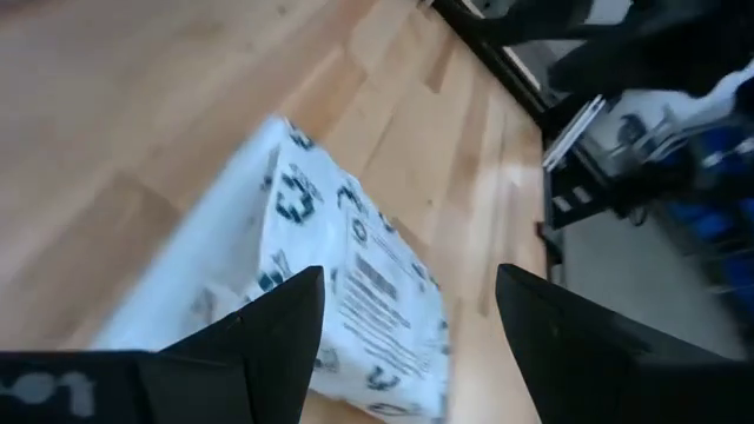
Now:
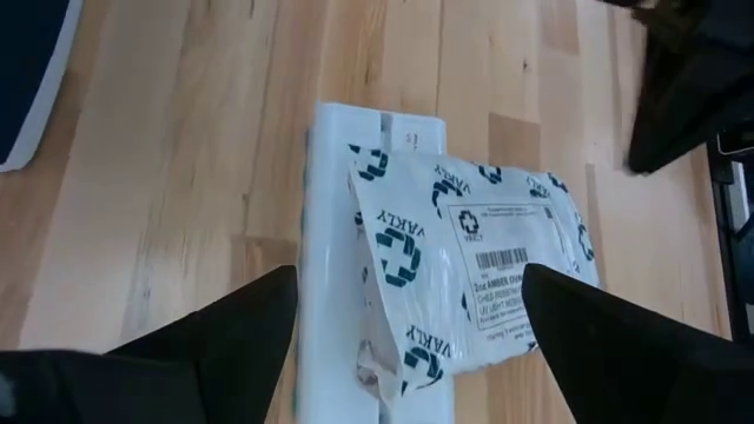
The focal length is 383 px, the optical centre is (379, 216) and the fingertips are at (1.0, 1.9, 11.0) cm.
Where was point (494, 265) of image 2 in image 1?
[369, 277]
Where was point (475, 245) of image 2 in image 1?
[359, 248]
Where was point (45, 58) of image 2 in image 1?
out of view
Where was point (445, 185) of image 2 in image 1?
[351, 194]
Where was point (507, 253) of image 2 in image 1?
[382, 280]
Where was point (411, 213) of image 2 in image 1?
[318, 184]
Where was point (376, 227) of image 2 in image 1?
[285, 170]
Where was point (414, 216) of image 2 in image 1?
[319, 187]
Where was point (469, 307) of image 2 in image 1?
[338, 284]
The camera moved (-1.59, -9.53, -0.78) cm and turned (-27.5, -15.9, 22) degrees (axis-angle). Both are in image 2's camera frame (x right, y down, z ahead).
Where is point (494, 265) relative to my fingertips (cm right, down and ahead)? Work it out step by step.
Same point in image 1: (369, 277)
Lens distortion: small
With the camera's turn undone = (369, 277) rotated by (27.5, 15.9, -22) degrees = (467, 68)
Shift in y = 68 − 265 = -197 px
Pixels from centre = 68 − 216 = -148 px
Depth = (focal length × move down − pixels from centre × move ahead) ÷ shift = (383 × (-9.53) − (-148) × (-0.78)) ÷ (-197) = (-3649.99 − 115.44) ÷ (-197) = -3765.43 ÷ (-197) = 19.1 cm
Right of the camera = (x − centre x) × depth ÷ focal length = (494 − 379) × 19.1 ÷ 383 = 5.7 cm
Down from the camera = (y − centre y) × depth ÷ focal length = (265 − 216) × 19.1 ÷ 383 = 2.4 cm
Offset = (right, down, depth) − fingertips = (5.7, 2.4, 19.1) − (1.0, 1.9, 11.0) = (4.7, 0.5, 8.1) cm
Is that point where the fingertips would close? no
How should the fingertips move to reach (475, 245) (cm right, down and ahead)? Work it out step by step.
Same point in image 1: (359, 248)
Lens distortion: small
With the camera's turn undone = (359, 248) rotated by (27.5, 15.9, -22) degrees = (445, 41)
Shift in y = 41 − 245 = -204 px
Pixels from centre = 41 − 216 = -175 px
Depth = (focal length × move down − pixels from centre × move ahead) ÷ shift = (383 × (-9.53) − (-175) × (-0.78)) ÷ (-204) = (-3649.99 − 136.5) ÷ (-204) = -3786.49 ÷ (-204) = 18.6 cm
Right of the camera = (x − centre x) × depth ÷ focal length = (475 − 379) × 18.6 ÷ 383 = 4.7 cm
Down from the camera = (y − centre y) × depth ÷ focal length = (245 − 216) × 18.6 ÷ 383 = 1.4 cm
Offset = (right, down, depth) − fingertips = (4.7, 1.4, 18.6) − (1.0, 1.9, 11.0) = (3.7, -0.5, 7.6) cm
Is that point where the fingertips would close? no
